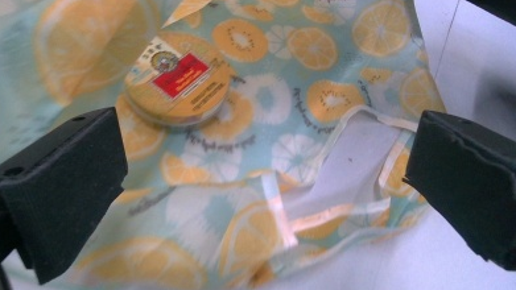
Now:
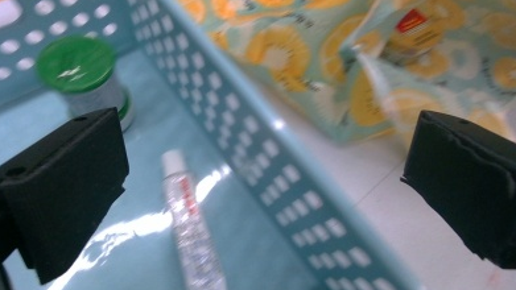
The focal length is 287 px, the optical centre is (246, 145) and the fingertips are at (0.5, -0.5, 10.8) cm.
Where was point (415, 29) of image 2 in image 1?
[192, 85]
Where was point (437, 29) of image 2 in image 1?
[223, 76]
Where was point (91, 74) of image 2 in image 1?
out of view
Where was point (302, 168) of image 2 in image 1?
out of view
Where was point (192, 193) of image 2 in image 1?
out of view
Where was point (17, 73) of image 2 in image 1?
out of view
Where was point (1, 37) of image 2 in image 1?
out of view
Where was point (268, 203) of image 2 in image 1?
out of view
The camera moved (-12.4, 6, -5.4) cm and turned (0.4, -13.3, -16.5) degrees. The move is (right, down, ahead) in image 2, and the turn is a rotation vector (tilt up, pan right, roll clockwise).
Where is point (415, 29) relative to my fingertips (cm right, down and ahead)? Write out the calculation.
In image 1: (192, 85)
Lens distortion: small
With the camera's turn undone = (192, 85) rotated by (-0.4, 13.3, 16.5) degrees = (277, 84)
Disparity in x = 277 - 415 = -138 px
Pixels from centre = 277 - 246 = 31 px
Depth = (focal length * move right - pixels from centre * move ahead) / disparity = (287 * (-12.4) - 31 * (-5.4)) / (-138) = (-3558.8 - (-167.4)) / (-138) = -3391.4 / (-138) = 24.6 cm
Right of the camera = (x - centre x) * depth / focal length = (415 - 246) * 24.6 / 287 = 14.5 cm
Down from the camera = (y - centre y) * depth / focal length = (29 - 145) * 24.6 / 287 = -9.9 cm
Offset = (right, down, depth) - fingertips = (14.5, -9.9, 24.6) - (0.5, -0.5, 10.8) = (14.0, -9.4, 13.8) cm
Would closing now pinch that exact spot? no
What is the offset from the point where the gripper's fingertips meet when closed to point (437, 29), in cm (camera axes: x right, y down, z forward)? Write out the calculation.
In image 1: (223, 76)
Lens distortion: small
With the camera's turn undone = (223, 76) rotated by (-0.4, 13.3, 16.5) degrees = (310, 83)
Disparity in x = 310 - 437 = -127 px
Pixels from centre = 310 - 246 = 64 px
Depth = (focal length * move right - pixels from centre * move ahead) / disparity = (287 * (-12.4) - 64 * (-5.4)) / (-127) = (-3558.8 - (-345.6)) / (-127) = -3213.2 / (-127) = 25.3 cm
Right of the camera: about 17.0 cm
Down from the camera: about -10.3 cm
Offset = (right, down, depth) - fingertips = (17.0, -10.3, 25.3) - (0.5, -0.5, 10.8) = (16.5, -9.8, 14.5) cm
Would closing now pinch that exact spot? no
